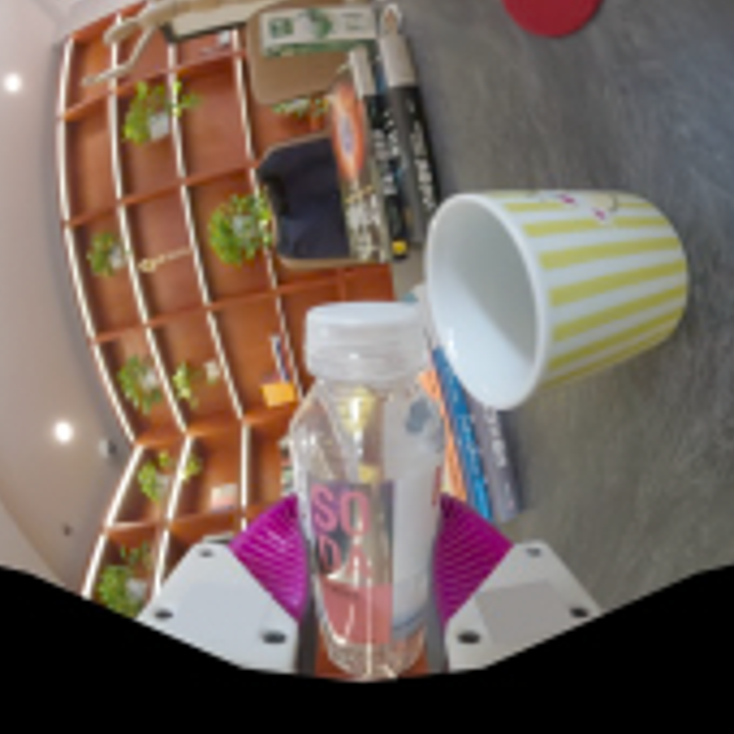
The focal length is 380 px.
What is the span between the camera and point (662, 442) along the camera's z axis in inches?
5.60

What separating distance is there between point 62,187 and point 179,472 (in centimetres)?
195.4

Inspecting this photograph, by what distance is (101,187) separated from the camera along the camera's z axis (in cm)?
172.6

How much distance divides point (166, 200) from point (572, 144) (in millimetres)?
2358

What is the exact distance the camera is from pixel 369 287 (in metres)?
2.37

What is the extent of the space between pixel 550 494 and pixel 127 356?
2.58 m

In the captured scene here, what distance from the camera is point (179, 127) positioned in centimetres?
164.1

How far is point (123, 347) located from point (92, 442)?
71.6 centimetres

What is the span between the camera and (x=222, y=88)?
170.6 centimetres

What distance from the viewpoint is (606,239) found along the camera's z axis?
0.323ft

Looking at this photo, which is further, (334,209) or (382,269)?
(382,269)

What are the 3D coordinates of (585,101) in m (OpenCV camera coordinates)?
(0.109, -0.128, 0.125)

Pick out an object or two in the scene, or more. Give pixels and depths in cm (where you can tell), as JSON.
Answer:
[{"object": "yellow-and-white striped paper cup", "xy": [563, 291], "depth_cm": 9.4}, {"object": "clear plastic bottle", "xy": [364, 464]}]

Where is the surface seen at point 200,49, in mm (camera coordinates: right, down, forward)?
(-1033, -1921, 1493)

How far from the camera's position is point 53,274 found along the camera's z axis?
5.607 ft

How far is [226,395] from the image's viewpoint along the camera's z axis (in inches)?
96.49

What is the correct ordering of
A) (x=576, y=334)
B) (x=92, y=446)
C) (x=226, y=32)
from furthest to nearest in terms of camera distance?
(x=92, y=446) > (x=226, y=32) > (x=576, y=334)

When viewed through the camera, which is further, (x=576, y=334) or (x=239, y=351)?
(x=239, y=351)
